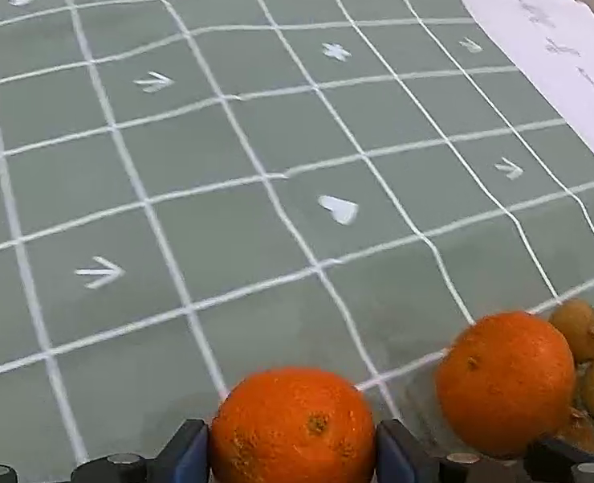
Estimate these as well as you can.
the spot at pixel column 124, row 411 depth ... 0.174 m
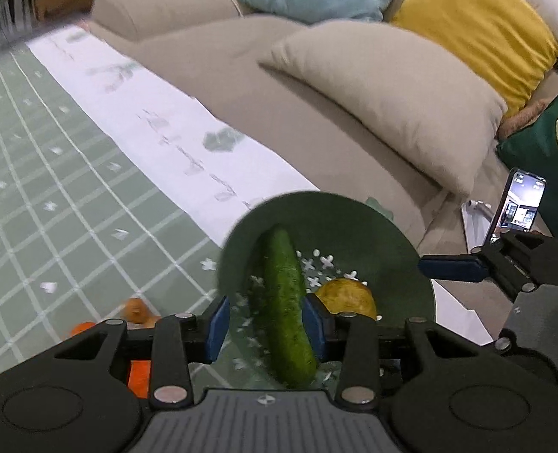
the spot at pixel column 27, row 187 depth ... 0.320 m
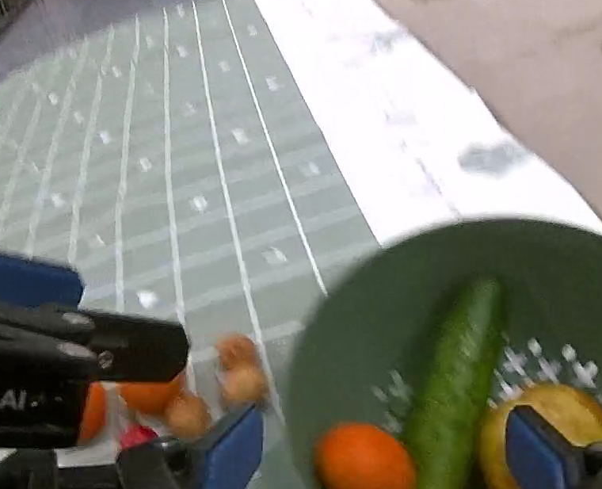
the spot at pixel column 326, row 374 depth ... 0.280 m
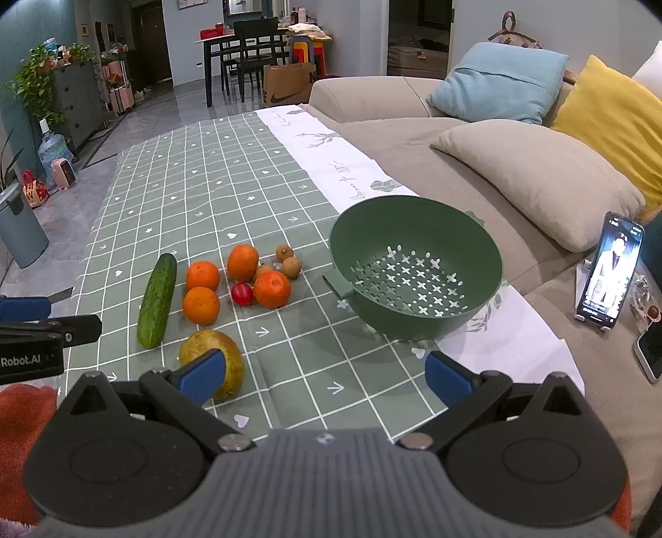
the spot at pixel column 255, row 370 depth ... 0.307 m
